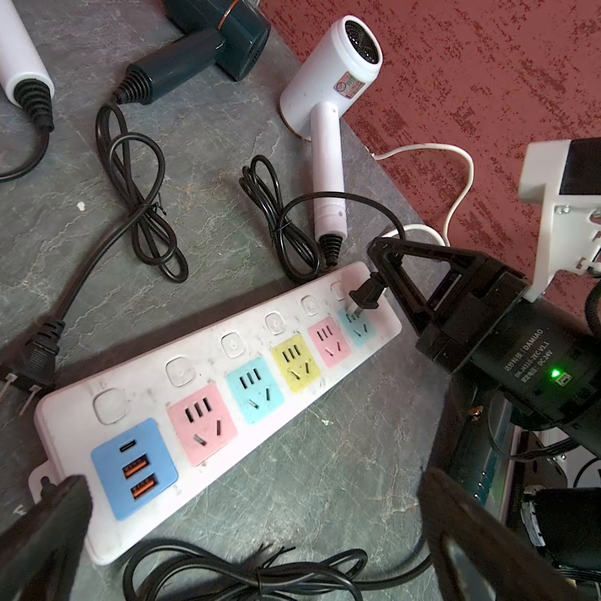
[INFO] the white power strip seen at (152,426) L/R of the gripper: left
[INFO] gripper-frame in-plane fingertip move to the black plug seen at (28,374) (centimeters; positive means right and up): (-11.6, -2.3)
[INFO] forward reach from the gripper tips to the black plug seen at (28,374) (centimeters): 7.6
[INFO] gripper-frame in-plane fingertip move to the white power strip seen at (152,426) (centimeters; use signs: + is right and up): (-5.5, -5.3)
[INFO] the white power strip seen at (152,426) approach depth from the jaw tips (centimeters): 7.2
